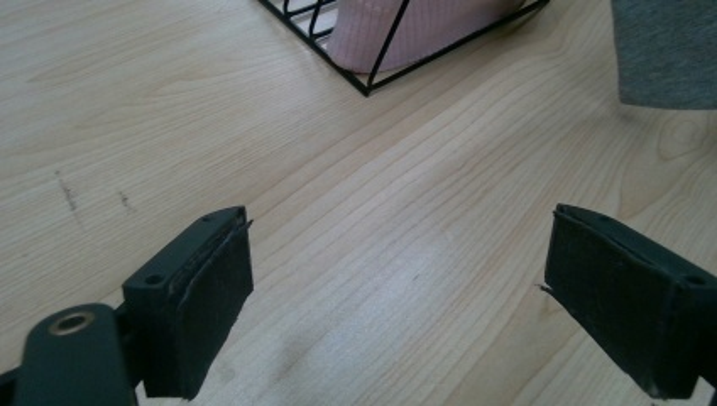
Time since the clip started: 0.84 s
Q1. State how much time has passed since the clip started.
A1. 0.84 s

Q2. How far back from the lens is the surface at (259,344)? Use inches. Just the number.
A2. 5.7

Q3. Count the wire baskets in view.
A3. There is one wire basket.

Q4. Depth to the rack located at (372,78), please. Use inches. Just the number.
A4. 8.6

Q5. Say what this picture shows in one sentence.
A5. A close view of a light wood-grain surface between two dark gripper fingers, with part of a black wire basket holding something pink and ribbed at the top and a grey fabric-like item at the upper right.

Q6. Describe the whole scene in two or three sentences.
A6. Two dark gripper fingers reach in from the lower left and lower right over a pale wood-grain surface. A black wire basket with a pink ribbed item inside is cut off by the top edge, and a grey fabric-like item hangs into the upper right corner. The area between the fingers is empty, and there are a few small dark marks on the surface at the left.

